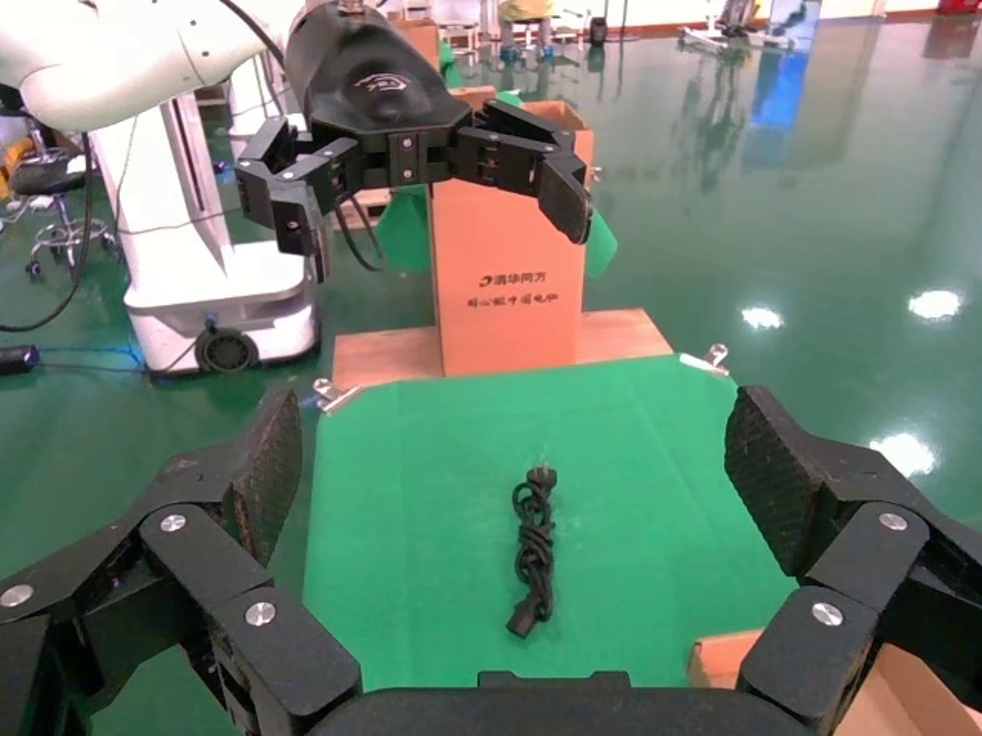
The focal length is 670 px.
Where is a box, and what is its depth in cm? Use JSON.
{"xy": [510, 264], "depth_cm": 156.2}
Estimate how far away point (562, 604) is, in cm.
65.8
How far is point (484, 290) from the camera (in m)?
1.599
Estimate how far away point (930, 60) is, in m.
4.577
